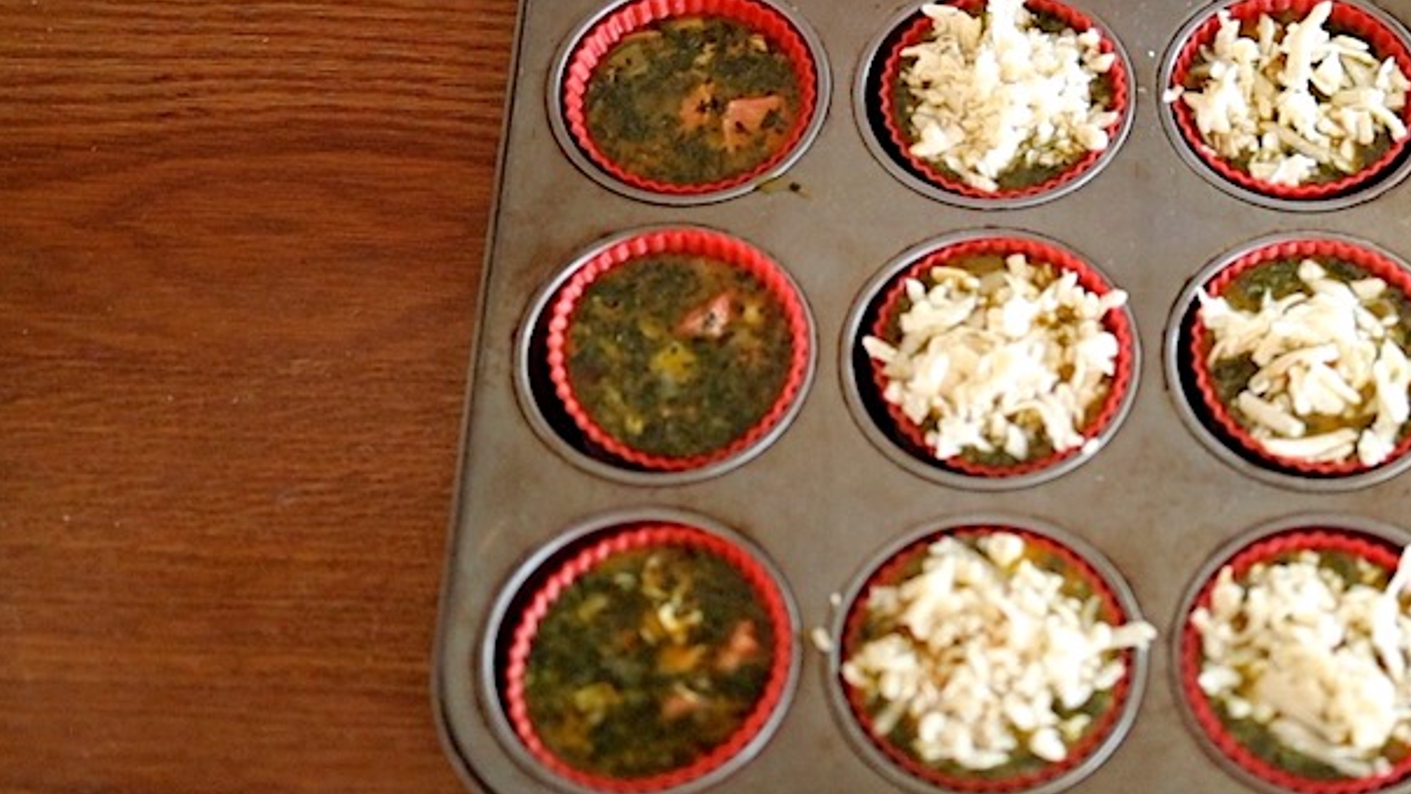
Give the 3D distance separating pixel [631, 407] and the red silicone muffin liner at pixel [1022, 764]. Give it in inches.
5.3 inches
Less than 70 inches from the camera: is that where the metal muffin pan is? (yes/no)
yes
I'd like the distance from the camera to the red silicone muffin liner at pixel [1022, 764]. Give it in inches.
28.4 inches
Judge whether pixel [954, 514] lies more than 60 inches away from the camera. (yes/no)
no
depth of pixel [650, 304]
Give it in inches.
30.8 inches
